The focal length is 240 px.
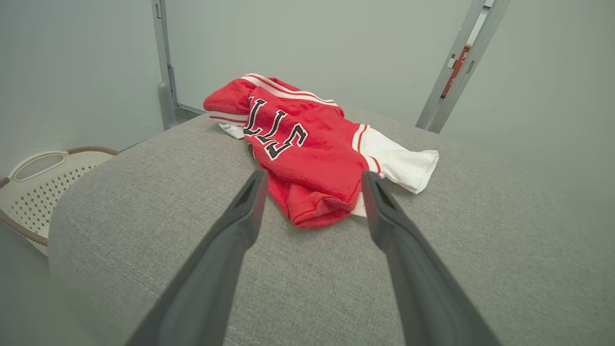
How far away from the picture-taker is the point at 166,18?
0.86m

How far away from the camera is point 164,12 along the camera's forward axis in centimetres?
84.5

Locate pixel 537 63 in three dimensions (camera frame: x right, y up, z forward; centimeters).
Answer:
(60.6, 26.9, 58.5)

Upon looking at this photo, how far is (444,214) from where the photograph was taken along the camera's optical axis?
0.26 meters

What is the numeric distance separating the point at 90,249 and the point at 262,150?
179mm

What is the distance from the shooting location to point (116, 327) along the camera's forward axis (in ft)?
0.58

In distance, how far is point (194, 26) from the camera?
84.3 cm

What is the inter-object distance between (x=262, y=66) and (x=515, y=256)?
84.7 centimetres

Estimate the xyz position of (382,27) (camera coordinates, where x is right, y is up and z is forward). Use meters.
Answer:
(0.218, 0.398, 0.668)

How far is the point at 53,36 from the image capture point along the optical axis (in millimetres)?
432

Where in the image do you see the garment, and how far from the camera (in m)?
(307, 144), 0.278 m

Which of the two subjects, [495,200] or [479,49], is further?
[479,49]

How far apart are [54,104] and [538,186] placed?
0.94 m

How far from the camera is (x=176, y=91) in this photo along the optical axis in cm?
101.8

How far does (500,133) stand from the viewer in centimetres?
69.3

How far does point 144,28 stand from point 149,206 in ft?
2.00

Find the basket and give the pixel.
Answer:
(43, 188)

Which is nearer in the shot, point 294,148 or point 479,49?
point 294,148
